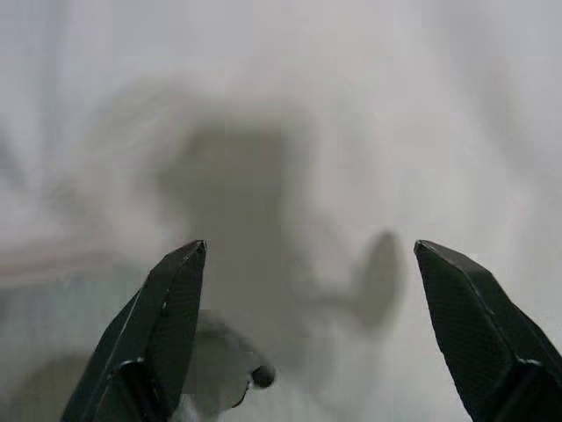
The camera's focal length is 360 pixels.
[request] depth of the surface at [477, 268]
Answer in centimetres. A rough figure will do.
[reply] 9
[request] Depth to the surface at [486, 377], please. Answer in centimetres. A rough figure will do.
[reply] 7
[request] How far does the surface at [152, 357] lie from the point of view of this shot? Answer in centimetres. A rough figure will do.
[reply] 7
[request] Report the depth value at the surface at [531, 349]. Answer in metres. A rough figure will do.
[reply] 0.07
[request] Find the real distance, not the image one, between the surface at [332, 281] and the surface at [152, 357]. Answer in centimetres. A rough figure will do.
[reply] 8
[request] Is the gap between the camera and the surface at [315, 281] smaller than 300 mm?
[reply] yes
